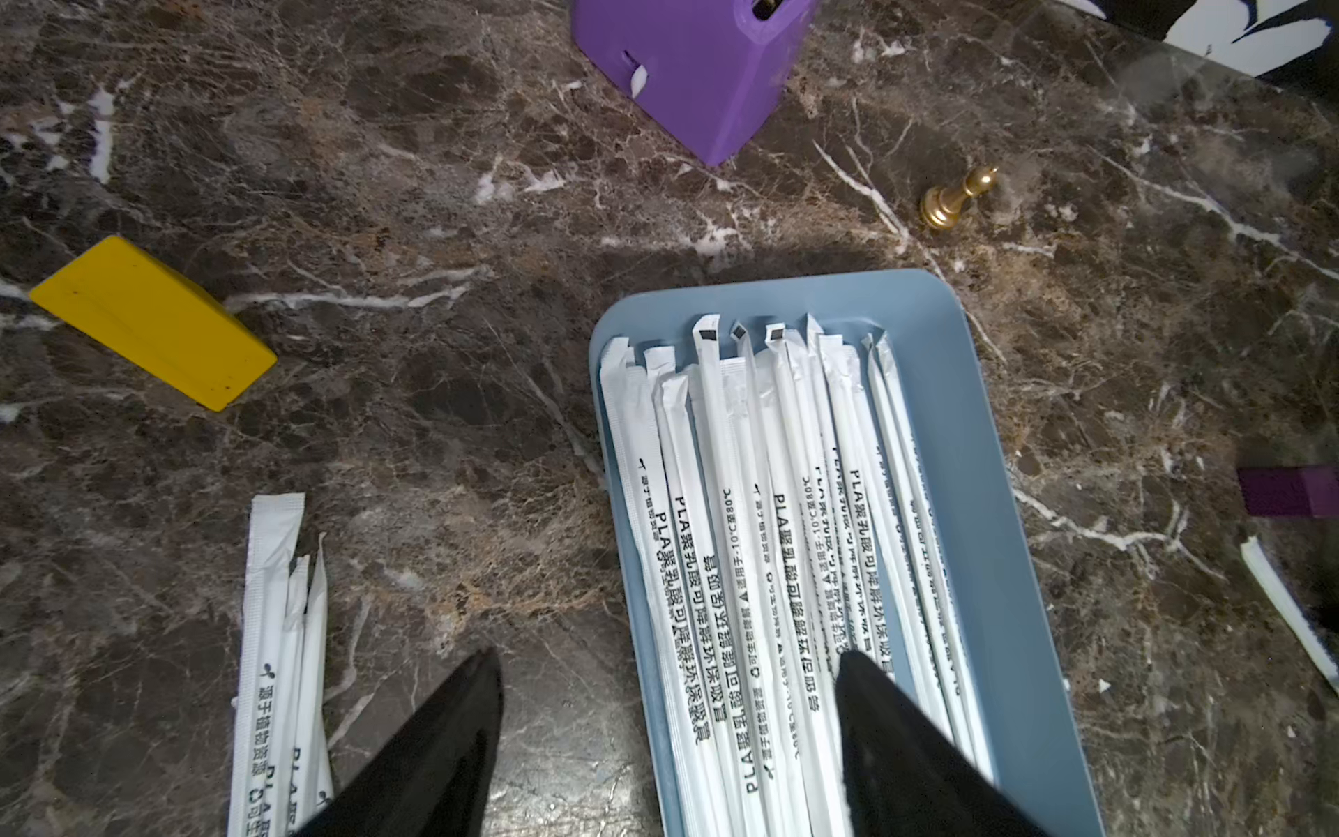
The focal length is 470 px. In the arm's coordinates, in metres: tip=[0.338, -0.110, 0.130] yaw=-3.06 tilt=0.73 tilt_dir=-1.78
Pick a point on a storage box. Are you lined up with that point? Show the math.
Storage box: pixel (964, 448)
Going straight down, the gripper lands at: (592, 590)
Error right in the image: about 0.182 m
Error up in the image: about 0.061 m
Image right, in the arm's axes = (cos(yaw), sin(yaw)) = (cos(-3.06), sin(-3.06)) = (-0.997, -0.082)
Image up, in the arm's axes = (-sin(yaw), cos(yaw)) = (0.082, -0.997)
Move = error right * image right + error up * image up = 0.182 * (-0.997, -0.082) + 0.061 * (0.082, -0.997) = (-0.176, -0.076) m
Goal = tip + move = (0.338, -0.110) + (-0.176, -0.076) = (0.162, -0.186) m
Length of the move = sqrt((-0.176)^2 + (-0.076)^2) = 0.192 m
Lined up (within 0.02 m)? 0.192 >= 0.02, so no
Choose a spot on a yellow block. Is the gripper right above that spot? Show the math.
Yellow block: pixel (151, 329)
Going straight down, the gripper lands at: (592, 590)
Error right in the image: about -0.158 m
Error up in the image: about 0.089 m
Image right, in the arm's axes = (cos(yaw), sin(yaw)) = (cos(-3.06), sin(-3.06)) = (-0.997, -0.082)
Image up, in the arm's axes = (-sin(yaw), cos(yaw)) = (0.082, -0.997)
Move = error right * image right + error up * image up = -0.158 * (-0.997, -0.082) + 0.089 * (0.082, -0.997) = (0.165, -0.076) m
Goal = tip + move = (0.338, -0.110) + (0.165, -0.076) = (0.503, -0.186) m
Length of the move = sqrt(0.165^2 + (-0.076)^2) = 0.182 m
Lined up (within 0.02 m)? 0.182 >= 0.02, so no
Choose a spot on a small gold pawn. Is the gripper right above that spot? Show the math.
Small gold pawn: pixel (957, 197)
Going straight down, the gripper lands at: (592, 590)
Error right in the image: about 0.204 m
Error up in the image: about 0.201 m
Image right, in the arm's axes = (cos(yaw), sin(yaw)) = (cos(-3.06), sin(-3.06)) = (-0.997, -0.082)
Image up, in the arm's axes = (-sin(yaw), cos(yaw)) = (0.082, -0.997)
Move = error right * image right + error up * image up = 0.204 * (-0.997, -0.082) + 0.201 * (0.082, -0.997) = (-0.187, -0.217) m
Goal = tip + move = (0.338, -0.110) + (-0.187, -0.217) = (0.151, -0.327) m
Length of the move = sqrt((-0.187)^2 + (-0.217)^2) = 0.286 m
Lined up (within 0.02 m)? 0.286 >= 0.02, so no
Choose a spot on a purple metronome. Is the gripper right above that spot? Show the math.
Purple metronome: pixel (695, 64)
Going straight down, the gripper lands at: (592, 590)
Error right in the image: about 0.036 m
Error up in the image: about 0.221 m
Image right, in the arm's axes = (cos(yaw), sin(yaw)) = (cos(-3.06), sin(-3.06)) = (-0.997, -0.082)
Image up, in the arm's axes = (-sin(yaw), cos(yaw)) = (0.082, -0.997)
Move = error right * image right + error up * image up = 0.036 * (-0.997, -0.082) + 0.221 * (0.082, -0.997) = (-0.018, -0.223) m
Goal = tip + move = (0.338, -0.110) + (-0.018, -0.223) = (0.320, -0.333) m
Length of the move = sqrt((-0.018)^2 + (-0.223)^2) = 0.224 m
Lined up (within 0.02 m)? 0.224 >= 0.02, so no
